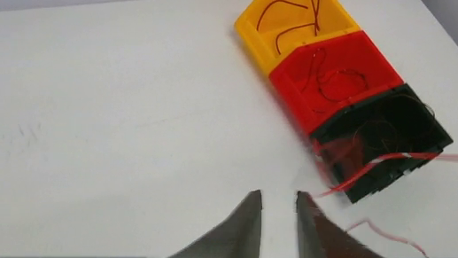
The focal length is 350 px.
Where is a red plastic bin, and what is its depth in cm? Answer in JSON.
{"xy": [329, 74], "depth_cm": 61.0}
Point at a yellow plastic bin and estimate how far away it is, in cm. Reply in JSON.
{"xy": [281, 21], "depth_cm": 62.5}
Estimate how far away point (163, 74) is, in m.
0.539
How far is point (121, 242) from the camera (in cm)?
41.2
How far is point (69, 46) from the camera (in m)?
0.520
